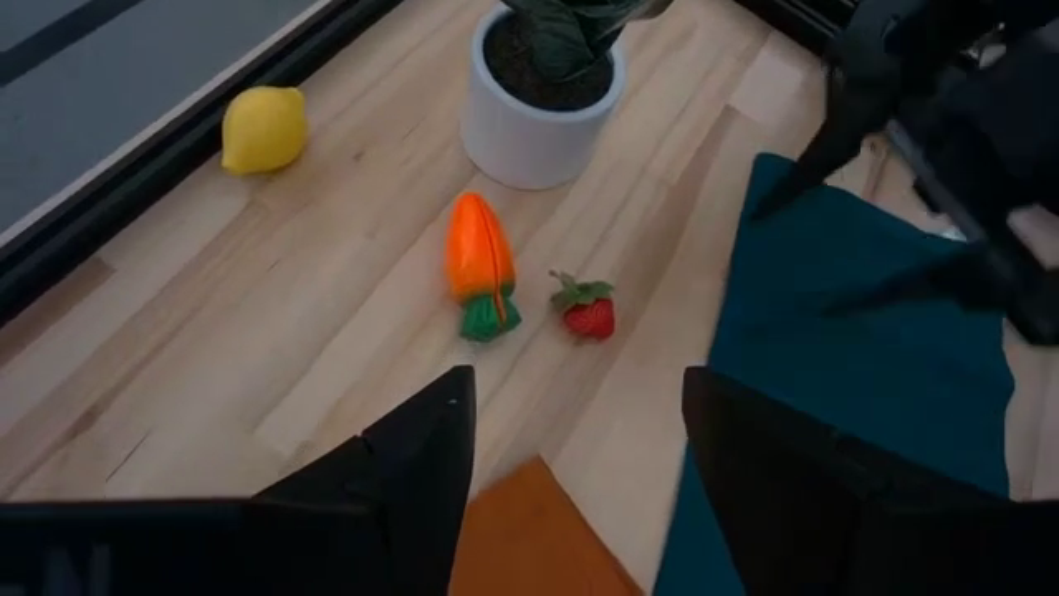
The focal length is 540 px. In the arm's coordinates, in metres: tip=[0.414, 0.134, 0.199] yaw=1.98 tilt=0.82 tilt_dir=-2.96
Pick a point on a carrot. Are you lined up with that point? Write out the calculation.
Carrot: pixel (480, 264)
Where the gripper would land, going straight down: (466, 498)
Gap right in the picture: about -0.003 m
Gap up in the picture: about 0.121 m
Picture right, in the arm's axes = (cos(yaw), sin(yaw)) = (cos(1.98), sin(1.98)) = (-0.398, 0.917)
Picture up, in the arm's axes = (-sin(yaw), cos(yaw)) = (-0.917, -0.398)
Move = gap right * picture right + gap up * picture up = -0.003 * (-0.398, 0.917) + 0.121 * (-0.917, -0.398) = (-0.110, -0.051) m
Target = tip + move = (0.414, 0.134) + (-0.110, -0.051) = (0.304, 0.083) m
Distance to move = sqrt((-0.110)^2 + (-0.051)^2) = 0.121 m
Lined up (within 0.02 m)? 0.121 >= 0.02, so no
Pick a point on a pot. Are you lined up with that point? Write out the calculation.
Pot: pixel (535, 121)
Where the gripper would land, going straight down: (466, 498)
Gap right in the picture: about 0.019 m
Gap up in the picture: about 0.194 m
Picture right, in the arm's axes = (cos(yaw), sin(yaw)) = (cos(1.98), sin(1.98)) = (-0.398, 0.917)
Picture up, in the arm's axes = (-sin(yaw), cos(yaw)) = (-0.917, -0.398)
Move = gap right * picture right + gap up * picture up = 0.019 * (-0.398, 0.917) + 0.194 * (-0.917, -0.398) = (-0.185, -0.060) m
Target = tip + move = (0.414, 0.134) + (-0.185, -0.060) = (0.229, 0.074) m
Distance to move = sqrt((-0.185)^2 + (-0.060)^2) = 0.194 m
Lined up (within 0.02 m)? 0.194 >= 0.02, so no
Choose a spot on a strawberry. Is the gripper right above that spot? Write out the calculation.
Strawberry: pixel (586, 310)
Where the gripper would land, going straight down: (466, 498)
Gap right in the picture: about 0.063 m
Gap up in the picture: about 0.105 m
Picture right, in the arm's axes = (cos(yaw), sin(yaw)) = (cos(1.98), sin(1.98)) = (-0.398, 0.917)
Picture up, in the arm's axes = (-sin(yaw), cos(yaw)) = (-0.917, -0.398)
Move = gap right * picture right + gap up * picture up = 0.063 * (-0.398, 0.917) + 0.105 * (-0.917, -0.398) = (-0.121, 0.016) m
Target = tip + move = (0.414, 0.134) + (-0.121, 0.016) = (0.293, 0.150) m
Distance to move = sqrt((-0.121)^2 + 0.016^2) = 0.122 m
Lined up (within 0.02 m)? 0.122 >= 0.02, so no
